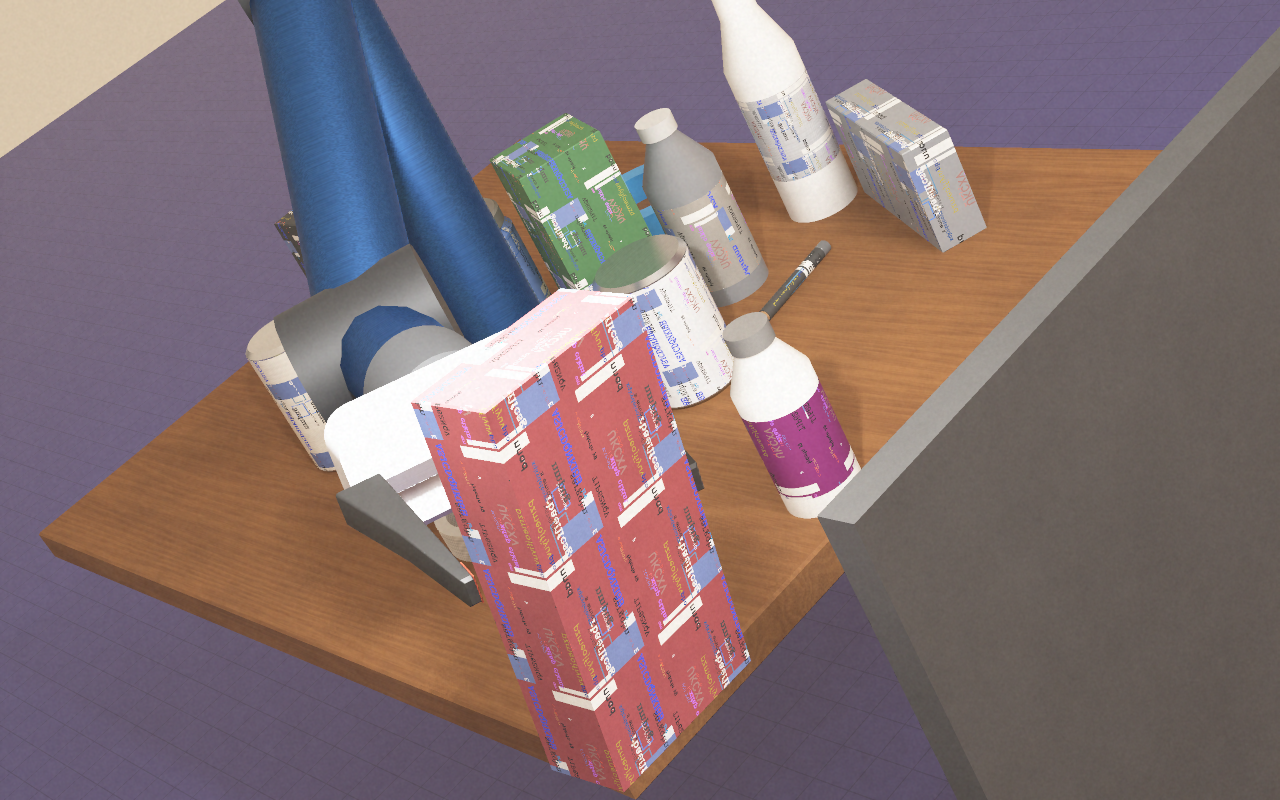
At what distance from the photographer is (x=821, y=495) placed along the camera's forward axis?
1229 millimetres

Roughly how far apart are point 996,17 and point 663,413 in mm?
2767

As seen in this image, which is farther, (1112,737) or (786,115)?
(786,115)

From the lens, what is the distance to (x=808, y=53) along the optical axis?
11.819 ft

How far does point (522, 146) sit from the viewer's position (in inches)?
57.59

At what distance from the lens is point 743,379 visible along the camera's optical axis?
3.938ft

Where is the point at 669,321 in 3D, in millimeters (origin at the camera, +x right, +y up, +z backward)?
(21, 56, -1382)

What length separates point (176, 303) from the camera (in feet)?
13.06

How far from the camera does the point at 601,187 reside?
4.714 feet

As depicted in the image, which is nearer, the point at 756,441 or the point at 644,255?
the point at 756,441

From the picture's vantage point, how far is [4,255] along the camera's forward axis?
4.80 m

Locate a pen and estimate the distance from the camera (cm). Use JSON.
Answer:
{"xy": [796, 279], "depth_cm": 149.5}

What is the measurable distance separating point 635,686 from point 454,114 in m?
3.54

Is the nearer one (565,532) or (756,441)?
(565,532)

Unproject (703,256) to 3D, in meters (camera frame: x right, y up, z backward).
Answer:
(0.049, 0.111, -1.506)

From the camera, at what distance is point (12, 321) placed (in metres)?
4.35

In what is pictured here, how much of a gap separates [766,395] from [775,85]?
16.06 inches

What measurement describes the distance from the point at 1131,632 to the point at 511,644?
29.4 cm
